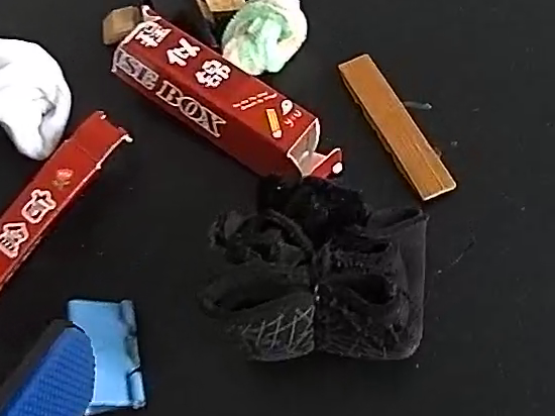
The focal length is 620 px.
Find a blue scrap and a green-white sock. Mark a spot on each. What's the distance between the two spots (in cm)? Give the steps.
Blue scrap: at (109, 354), depth ≈ 16.4 cm
Green-white sock: at (264, 26), depth ≈ 21.6 cm
Offset across the image ≈ 11.0 cm
Depth offset = 21.6 − 16.4 = 5.2 cm
Straight-line distance = √(offset across the image² + depth offset²) = √(11.0² + 5.2²) = 12.2 cm
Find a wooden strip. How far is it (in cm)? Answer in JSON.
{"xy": [398, 128], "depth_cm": 20.4}
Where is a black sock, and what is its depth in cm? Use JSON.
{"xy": [327, 279], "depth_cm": 14.5}
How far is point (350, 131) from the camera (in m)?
0.209
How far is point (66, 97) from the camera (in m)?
0.210
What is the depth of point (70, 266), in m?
0.188
